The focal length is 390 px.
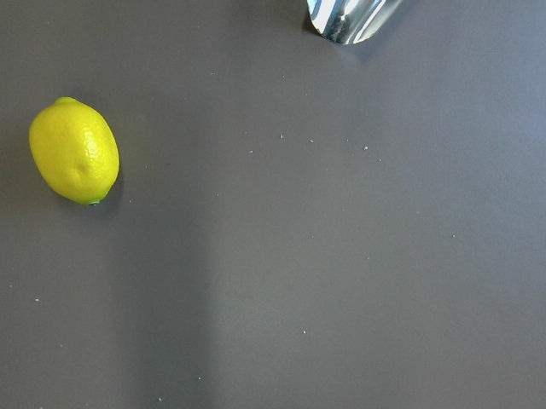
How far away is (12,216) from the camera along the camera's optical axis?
1.232ft

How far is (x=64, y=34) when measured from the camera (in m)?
0.36

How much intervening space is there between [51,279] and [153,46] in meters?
0.24

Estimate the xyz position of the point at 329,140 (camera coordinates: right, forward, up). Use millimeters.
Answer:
(54, 376, 60)

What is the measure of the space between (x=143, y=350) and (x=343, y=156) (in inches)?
10.78

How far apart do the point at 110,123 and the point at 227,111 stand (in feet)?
0.36

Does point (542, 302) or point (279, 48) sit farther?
point (542, 302)

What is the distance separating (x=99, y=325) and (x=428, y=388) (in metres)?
0.34

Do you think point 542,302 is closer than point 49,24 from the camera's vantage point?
No

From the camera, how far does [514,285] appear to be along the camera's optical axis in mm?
392

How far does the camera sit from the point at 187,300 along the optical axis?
386 mm

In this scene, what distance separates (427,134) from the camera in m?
0.38

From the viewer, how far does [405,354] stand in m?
0.40

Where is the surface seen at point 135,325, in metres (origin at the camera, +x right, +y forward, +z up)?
(-0.136, 0.387, -0.120)

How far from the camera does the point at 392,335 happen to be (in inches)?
15.50

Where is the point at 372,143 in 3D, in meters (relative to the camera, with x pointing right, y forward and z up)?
(0.095, 0.377, 0.057)

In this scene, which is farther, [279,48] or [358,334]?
[358,334]

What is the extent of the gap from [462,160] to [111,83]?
0.34m

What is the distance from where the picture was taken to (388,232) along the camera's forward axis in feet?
1.26

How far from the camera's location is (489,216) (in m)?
0.39

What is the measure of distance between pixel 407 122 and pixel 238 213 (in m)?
0.18
